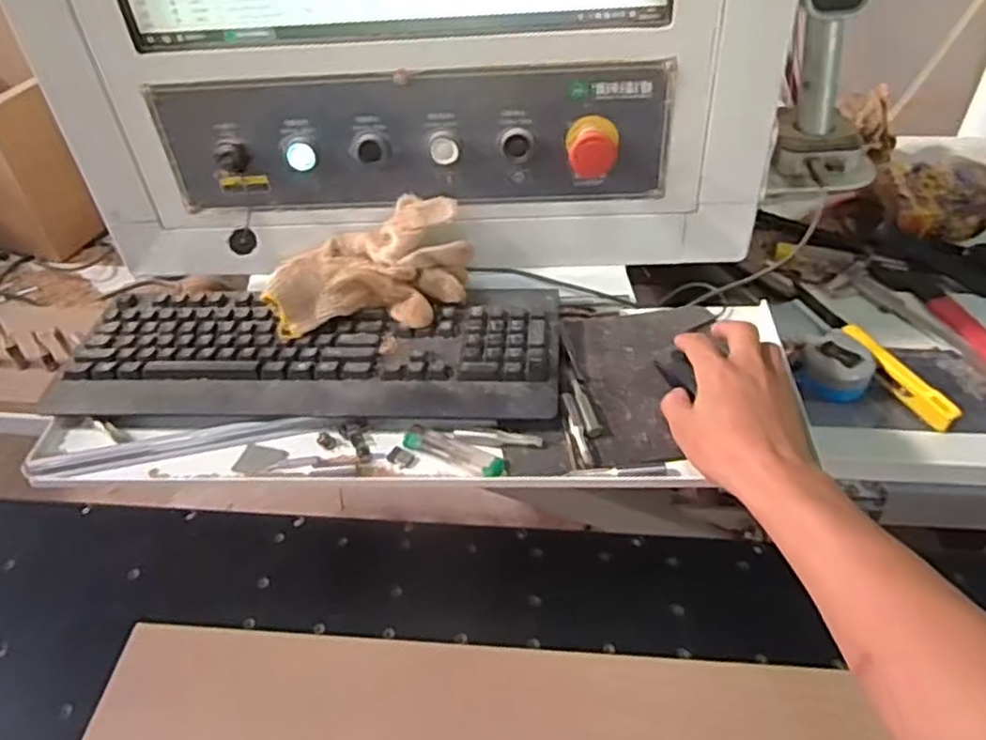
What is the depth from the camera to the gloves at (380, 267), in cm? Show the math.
Edge pixels: (271, 311), (458, 206)
True size across the view ≈ 20.0 cm
Apparent size = √((458 − 271)² + (311 − 206)²) = 214 px
Focal length ≈ 730 px
Depth = focal length × true size ÷ apparent size = 730 × 20.0 ÷ 214 = 68.2 cm
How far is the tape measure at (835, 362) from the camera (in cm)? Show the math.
Edge pixels: (795, 367), (877, 366)
True size across the view ≈ 8.5 cm
Apparent size = √((877 − 795)² + (367 − 366)²) = 82 px
Depth = focal length × true size ÷ apparent size = 730 × 8.5 ÷ 82 = 75.7 cm
